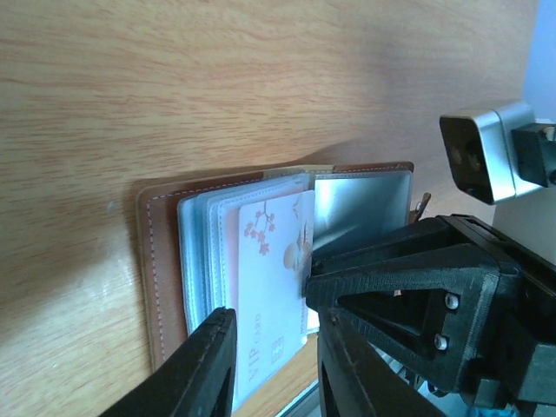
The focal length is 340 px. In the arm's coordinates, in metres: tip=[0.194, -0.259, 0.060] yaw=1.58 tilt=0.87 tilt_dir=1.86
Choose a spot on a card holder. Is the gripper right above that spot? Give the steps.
Card holder: pixel (157, 200)
Where the gripper would land: (189, 279)
Error right in the picture ≈ -0.006 m
Error up in the picture ≈ 0.029 m
Picture right, in the arm's axes = (cos(yaw), sin(yaw)) = (cos(1.58), sin(1.58)) = (-0.009, 1.000)
Picture up, in the arm's axes = (-sin(yaw), cos(yaw)) = (-1.000, -0.009)
Move = error right * picture right + error up * picture up = -0.006 * (-0.009, 1.000) + 0.029 * (-1.000, -0.009) = (-0.029, -0.006) m
Goal = tip + move = (0.194, -0.259) + (-0.029, -0.006) = (0.165, -0.265) m
Distance to move = sqrt((-0.029)^2 + (-0.006)^2) = 0.030 m
Lined up (within 0.02 m)? 0.030 >= 0.02, so no
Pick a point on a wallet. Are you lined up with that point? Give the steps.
Wallet: pixel (361, 200)
Where the gripper would land: (189, 279)
Error right in the picture ≈ 0.103 m
Error up in the picture ≈ 0.014 m
Picture right, in the arm's axes = (cos(yaw), sin(yaw)) = (cos(1.58), sin(1.58)) = (-0.009, 1.000)
Picture up, in the arm's axes = (-sin(yaw), cos(yaw)) = (-1.000, -0.009)
Move = error right * picture right + error up * picture up = 0.103 * (-0.009, 1.000) + 0.014 * (-1.000, -0.009) = (-0.015, 0.103) m
Goal = tip + move = (0.194, -0.259) + (-0.015, 0.103) = (0.179, -0.156) m
Distance to move = sqrt((-0.015)^2 + 0.103^2) = 0.104 m
Lined up (within 0.02 m)? 0.104 >= 0.02, so no
